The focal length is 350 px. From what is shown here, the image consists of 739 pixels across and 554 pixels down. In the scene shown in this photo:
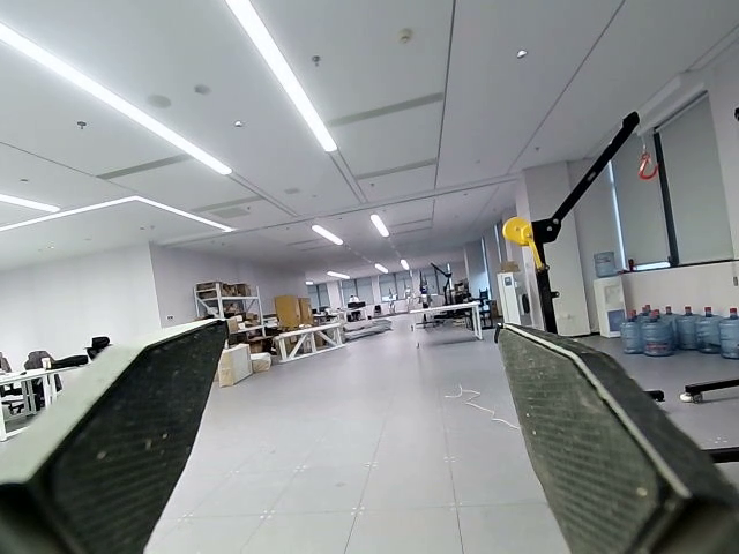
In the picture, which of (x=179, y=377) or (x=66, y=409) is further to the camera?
(x=179, y=377)

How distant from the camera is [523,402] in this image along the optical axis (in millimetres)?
86

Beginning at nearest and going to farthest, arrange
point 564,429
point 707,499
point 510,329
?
point 707,499 < point 564,429 < point 510,329

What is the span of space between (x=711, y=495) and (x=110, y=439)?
84 mm

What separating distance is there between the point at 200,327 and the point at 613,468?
8.5 cm

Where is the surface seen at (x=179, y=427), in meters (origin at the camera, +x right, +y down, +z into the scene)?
(-0.040, 0.027, 0.075)

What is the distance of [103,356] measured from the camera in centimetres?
6.3

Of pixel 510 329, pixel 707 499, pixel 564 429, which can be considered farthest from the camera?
pixel 510 329

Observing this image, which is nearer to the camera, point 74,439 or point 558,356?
point 74,439

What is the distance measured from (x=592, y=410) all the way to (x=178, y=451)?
0.265 feet

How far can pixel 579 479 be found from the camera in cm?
6.3

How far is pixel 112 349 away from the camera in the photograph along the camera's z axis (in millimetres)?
64

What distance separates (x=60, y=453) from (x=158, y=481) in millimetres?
25

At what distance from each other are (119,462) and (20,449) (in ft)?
0.047

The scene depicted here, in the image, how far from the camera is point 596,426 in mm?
58

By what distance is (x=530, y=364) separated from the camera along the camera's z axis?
8.1 centimetres

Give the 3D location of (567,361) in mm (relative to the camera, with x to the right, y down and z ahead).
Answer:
(37, 11, 66)

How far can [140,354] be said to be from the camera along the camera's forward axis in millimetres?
63

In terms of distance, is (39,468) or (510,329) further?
(510,329)

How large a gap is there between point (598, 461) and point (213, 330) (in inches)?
3.37

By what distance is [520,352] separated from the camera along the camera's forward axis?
0.086 m

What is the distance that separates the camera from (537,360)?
3.05 inches

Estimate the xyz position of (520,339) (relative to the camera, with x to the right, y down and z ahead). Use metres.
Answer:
(0.037, 0.009, 0.085)
